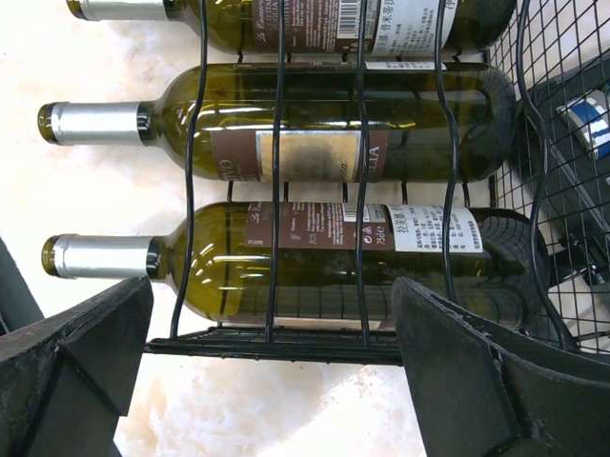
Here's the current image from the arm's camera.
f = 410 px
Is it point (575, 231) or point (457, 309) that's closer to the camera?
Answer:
Point (457, 309).
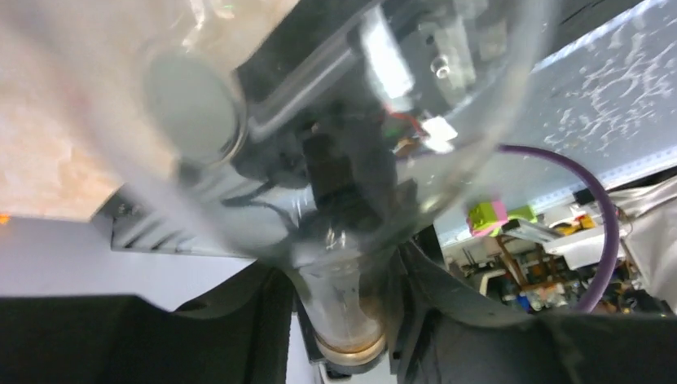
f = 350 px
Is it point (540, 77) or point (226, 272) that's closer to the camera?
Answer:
Point (540, 77).
